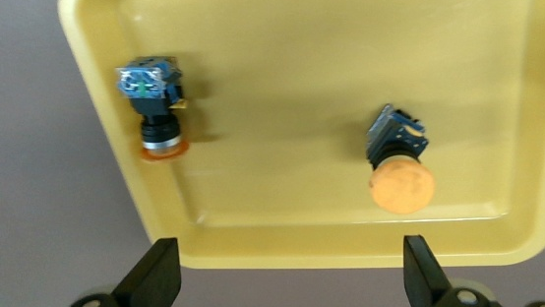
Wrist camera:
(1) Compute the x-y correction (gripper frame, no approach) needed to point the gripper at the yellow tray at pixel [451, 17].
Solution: 10.1 centimeters to the right, then 10.7 centimeters up
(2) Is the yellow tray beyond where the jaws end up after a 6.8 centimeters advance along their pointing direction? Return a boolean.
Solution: True
